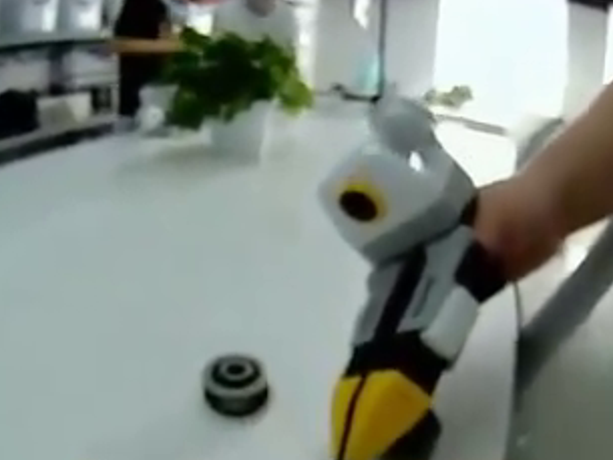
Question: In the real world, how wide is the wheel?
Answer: 39 mm

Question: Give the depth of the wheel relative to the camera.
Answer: 256 mm

